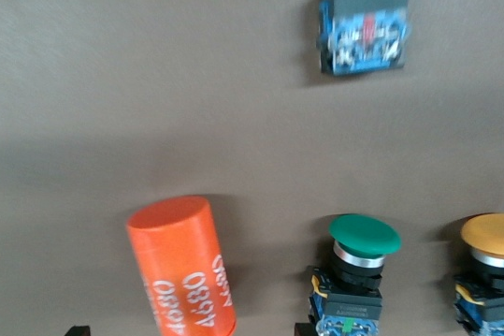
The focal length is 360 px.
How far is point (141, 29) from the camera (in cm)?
18.8
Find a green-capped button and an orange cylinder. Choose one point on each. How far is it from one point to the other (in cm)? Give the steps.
Green-capped button: pixel (352, 282), depth ≈ 20.3 cm
Orange cylinder: pixel (184, 276), depth ≈ 18.8 cm
Difference across the image ≈ 9.3 cm
Depth difference = 20.3 - 18.8 = 1.5 cm
Straight-line distance = √(difference across the image² + depth difference²) = √(9.3² + 1.5²) = 9.4 cm
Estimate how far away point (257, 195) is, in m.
0.217
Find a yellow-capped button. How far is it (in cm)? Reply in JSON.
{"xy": [487, 282], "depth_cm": 20.6}
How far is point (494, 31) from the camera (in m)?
0.185
